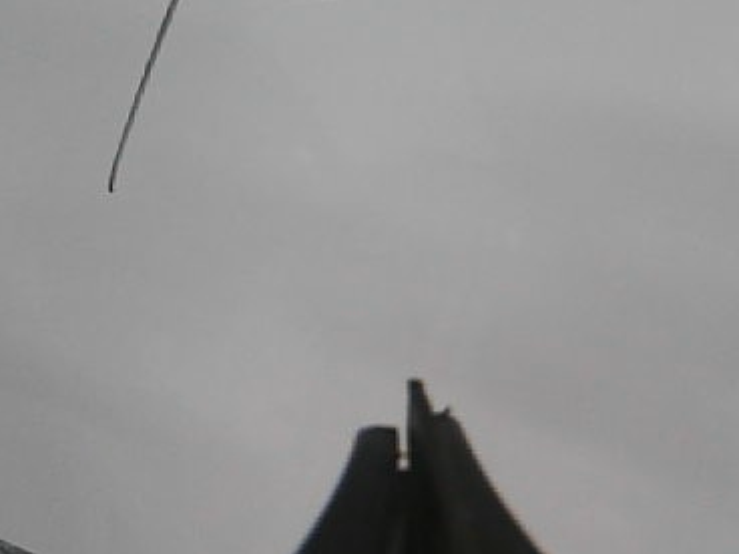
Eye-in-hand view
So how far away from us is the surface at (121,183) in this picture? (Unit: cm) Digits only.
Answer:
43.8
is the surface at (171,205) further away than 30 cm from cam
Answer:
yep
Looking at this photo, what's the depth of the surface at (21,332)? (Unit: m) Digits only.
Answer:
0.478
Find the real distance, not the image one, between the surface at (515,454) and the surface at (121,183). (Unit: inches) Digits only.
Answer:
8.1
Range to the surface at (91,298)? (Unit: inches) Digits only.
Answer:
18.0
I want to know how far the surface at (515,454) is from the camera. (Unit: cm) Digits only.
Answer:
37.5
